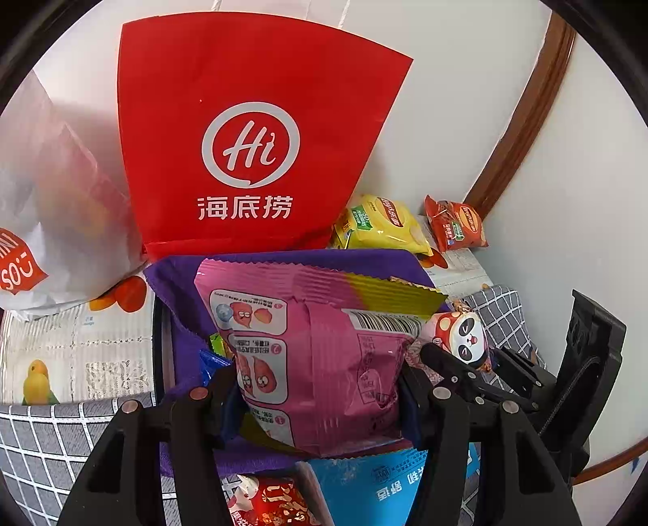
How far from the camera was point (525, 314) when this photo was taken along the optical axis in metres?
0.468

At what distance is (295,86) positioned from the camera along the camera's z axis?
0.147 metres

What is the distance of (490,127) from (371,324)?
59.8 cm

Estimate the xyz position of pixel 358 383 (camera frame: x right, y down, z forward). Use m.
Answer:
(0.013, 0.035, 0.081)

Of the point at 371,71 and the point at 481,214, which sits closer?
the point at 371,71

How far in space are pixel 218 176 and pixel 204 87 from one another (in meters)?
0.085

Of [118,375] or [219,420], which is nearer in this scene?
[219,420]

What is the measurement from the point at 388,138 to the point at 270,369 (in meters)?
0.414

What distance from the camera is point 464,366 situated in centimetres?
15.4

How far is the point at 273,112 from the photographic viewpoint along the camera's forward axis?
0.530ft

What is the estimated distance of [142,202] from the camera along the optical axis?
0.179 meters

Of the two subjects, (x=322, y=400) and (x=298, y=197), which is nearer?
(x=322, y=400)

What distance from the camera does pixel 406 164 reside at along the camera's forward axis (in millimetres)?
418

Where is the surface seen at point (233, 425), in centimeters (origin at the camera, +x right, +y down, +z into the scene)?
(-3.1, 5.2, 7.6)

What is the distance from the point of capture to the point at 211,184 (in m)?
0.198

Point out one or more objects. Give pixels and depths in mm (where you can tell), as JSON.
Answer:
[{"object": "panda packet", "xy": [464, 336], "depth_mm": 171}, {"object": "pink snack packet", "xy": [316, 347], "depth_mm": 78}, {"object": "white plastic bag", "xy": [48, 194]}, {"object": "purple cloth-lined tray", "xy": [177, 283], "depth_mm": 233}]

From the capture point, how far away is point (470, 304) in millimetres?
364

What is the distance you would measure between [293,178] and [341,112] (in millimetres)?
78
